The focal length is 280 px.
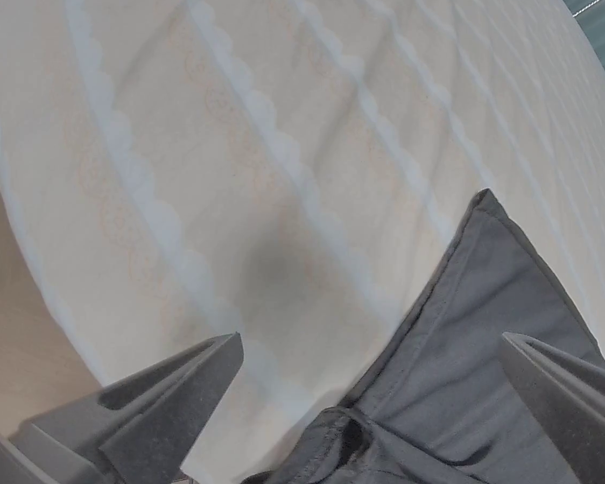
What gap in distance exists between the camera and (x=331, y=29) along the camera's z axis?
6.93 inches

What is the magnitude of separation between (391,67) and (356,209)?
128 mm

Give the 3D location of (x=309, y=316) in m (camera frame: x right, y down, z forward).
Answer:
(0.003, 0.041, 0.156)

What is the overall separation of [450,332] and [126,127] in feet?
0.774

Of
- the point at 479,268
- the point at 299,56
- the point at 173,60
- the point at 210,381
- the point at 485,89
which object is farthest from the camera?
the point at 485,89

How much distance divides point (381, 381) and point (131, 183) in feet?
0.574

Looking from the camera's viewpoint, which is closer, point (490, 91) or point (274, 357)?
point (274, 357)

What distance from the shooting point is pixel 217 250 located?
145 mm

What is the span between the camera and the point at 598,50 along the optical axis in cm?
63.4

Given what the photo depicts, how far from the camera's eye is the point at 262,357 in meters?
0.147

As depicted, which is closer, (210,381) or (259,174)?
(210,381)

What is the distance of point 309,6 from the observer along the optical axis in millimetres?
173

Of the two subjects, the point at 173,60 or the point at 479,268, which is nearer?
the point at 173,60

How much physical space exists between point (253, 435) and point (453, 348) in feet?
0.456

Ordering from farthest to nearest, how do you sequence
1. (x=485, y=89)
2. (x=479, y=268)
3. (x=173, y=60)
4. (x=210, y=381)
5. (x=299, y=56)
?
(x=485, y=89)
(x=479, y=268)
(x=299, y=56)
(x=173, y=60)
(x=210, y=381)

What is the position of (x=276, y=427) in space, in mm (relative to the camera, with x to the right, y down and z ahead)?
(-18, 103, 146)

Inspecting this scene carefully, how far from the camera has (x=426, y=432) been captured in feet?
0.525

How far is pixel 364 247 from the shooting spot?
0.170m

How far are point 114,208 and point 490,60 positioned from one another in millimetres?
387

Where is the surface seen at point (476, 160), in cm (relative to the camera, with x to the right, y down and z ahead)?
(15.3, -7.1, 20.8)

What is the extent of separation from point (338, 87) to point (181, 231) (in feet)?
0.442

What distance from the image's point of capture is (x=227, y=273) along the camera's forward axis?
14.6 centimetres

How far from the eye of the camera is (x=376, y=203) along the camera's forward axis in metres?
0.175
